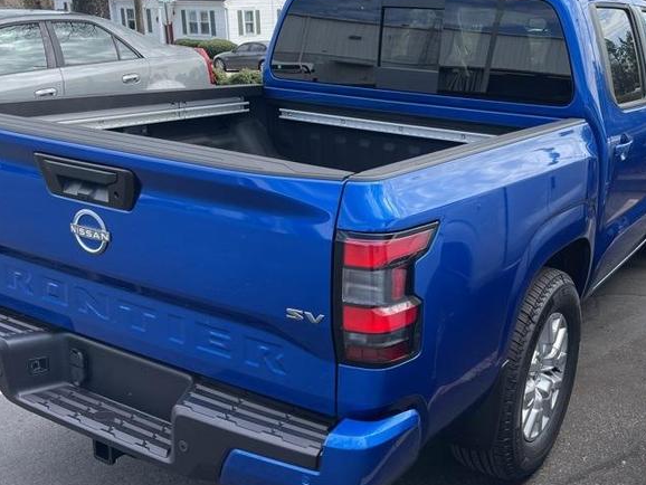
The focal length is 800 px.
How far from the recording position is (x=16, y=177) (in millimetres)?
2778

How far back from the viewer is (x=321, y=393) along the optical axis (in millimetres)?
2253

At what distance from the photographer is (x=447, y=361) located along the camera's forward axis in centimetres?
239

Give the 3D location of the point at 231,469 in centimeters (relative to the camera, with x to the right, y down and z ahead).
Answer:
(-26, 65, 232)

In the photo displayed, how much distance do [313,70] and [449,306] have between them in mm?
2462

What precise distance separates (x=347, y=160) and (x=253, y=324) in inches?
85.4

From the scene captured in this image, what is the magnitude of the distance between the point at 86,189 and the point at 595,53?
2.34 meters

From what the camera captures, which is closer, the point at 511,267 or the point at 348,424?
the point at 348,424

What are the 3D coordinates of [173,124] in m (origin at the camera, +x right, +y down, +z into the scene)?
(-0.76, -0.61, 4.18)

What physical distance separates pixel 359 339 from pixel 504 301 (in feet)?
2.32

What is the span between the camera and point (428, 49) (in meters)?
4.01

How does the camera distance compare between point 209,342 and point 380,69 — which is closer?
point 209,342

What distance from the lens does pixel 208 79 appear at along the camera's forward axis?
938cm

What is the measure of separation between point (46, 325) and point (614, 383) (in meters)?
2.78

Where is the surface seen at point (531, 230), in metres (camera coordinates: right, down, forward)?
(0.73, -0.04, 2.74)

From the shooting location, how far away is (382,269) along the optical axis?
2.10 meters

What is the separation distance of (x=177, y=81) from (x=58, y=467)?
20.2 ft

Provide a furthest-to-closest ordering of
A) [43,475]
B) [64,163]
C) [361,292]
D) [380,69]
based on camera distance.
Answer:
[380,69] > [43,475] > [64,163] > [361,292]

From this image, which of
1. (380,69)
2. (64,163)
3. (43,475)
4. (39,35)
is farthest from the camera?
(39,35)

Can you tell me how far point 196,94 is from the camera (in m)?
4.29

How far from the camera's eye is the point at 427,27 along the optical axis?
13.1ft

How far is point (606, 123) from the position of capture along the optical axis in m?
3.53

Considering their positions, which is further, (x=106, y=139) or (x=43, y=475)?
(x=43, y=475)
